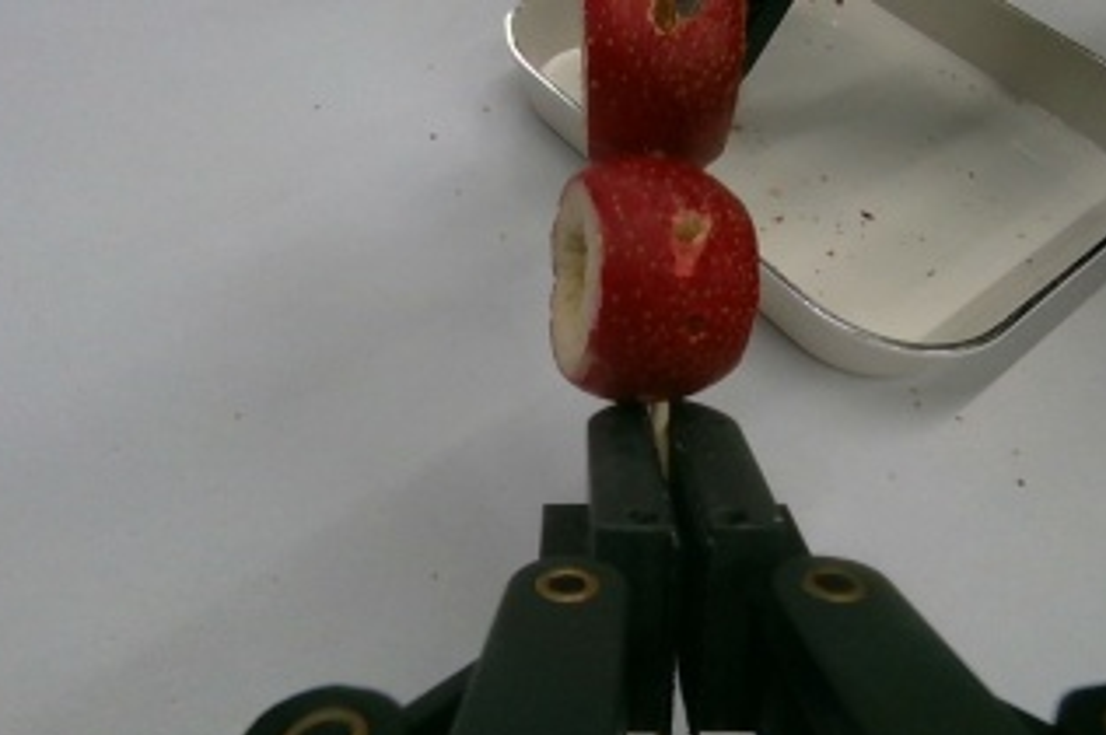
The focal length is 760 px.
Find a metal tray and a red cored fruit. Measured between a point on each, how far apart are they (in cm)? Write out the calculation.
Metal tray: at (950, 166), depth ≈ 21.0 cm
Red cored fruit: at (652, 232), depth ≈ 8.2 cm
Offset across the image ≈ 10.8 cm
Depth offset = 21.0 − 8.2 = 12.8 cm
Distance = √(offset across the image² + depth offset²) = √(10.8² + 12.8²) = 16.7 cm
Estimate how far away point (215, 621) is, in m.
0.124
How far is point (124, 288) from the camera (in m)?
0.159
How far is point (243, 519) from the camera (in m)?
0.134
